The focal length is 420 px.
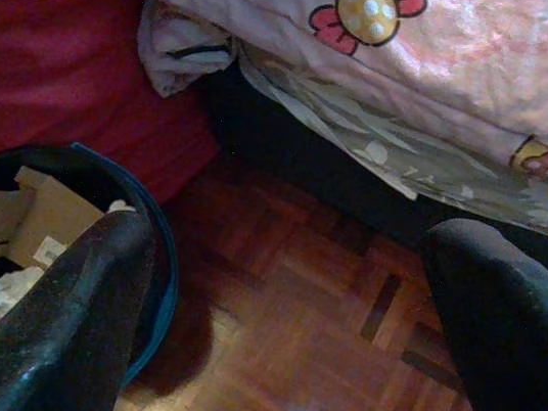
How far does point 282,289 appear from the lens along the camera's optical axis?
74.4cm

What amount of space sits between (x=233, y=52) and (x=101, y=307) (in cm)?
54.8

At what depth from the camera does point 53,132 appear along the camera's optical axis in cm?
48.4

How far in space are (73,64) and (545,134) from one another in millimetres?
481

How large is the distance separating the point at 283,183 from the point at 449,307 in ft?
2.45

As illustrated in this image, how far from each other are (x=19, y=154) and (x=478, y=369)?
0.53 m

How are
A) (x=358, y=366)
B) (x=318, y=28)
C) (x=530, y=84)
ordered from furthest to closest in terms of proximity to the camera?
(x=358, y=366)
(x=318, y=28)
(x=530, y=84)

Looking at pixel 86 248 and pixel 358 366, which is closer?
pixel 86 248

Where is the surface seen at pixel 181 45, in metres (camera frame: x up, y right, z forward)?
(0.204, -0.118, 0.528)

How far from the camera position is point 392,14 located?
1.318ft

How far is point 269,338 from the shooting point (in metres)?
0.71

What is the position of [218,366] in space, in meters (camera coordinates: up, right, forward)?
(-0.266, -0.092, 0.686)

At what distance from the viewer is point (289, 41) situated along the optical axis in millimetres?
455

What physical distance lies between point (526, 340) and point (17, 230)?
611 mm

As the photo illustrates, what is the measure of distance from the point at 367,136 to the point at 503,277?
48.9 cm

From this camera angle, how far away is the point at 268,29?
0.46 metres

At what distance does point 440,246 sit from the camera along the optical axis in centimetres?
9.5

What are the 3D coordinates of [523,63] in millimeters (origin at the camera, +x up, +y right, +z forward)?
(125, 220, 374)

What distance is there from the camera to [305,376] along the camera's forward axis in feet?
2.24

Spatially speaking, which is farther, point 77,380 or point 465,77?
point 465,77

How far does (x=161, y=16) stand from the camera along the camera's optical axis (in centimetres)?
49.1

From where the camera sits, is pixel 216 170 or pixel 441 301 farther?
pixel 216 170

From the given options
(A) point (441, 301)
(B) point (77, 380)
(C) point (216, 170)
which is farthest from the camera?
(C) point (216, 170)
